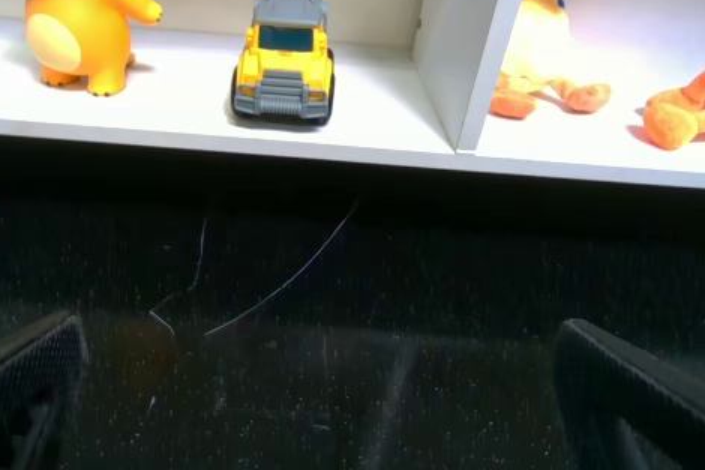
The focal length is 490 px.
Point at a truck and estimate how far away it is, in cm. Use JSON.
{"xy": [284, 78], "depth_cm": 27.8}
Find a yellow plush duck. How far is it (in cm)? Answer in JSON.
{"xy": [540, 57], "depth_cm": 33.2}
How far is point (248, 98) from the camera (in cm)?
28.7
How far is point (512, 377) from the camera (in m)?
0.273
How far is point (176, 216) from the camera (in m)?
0.373
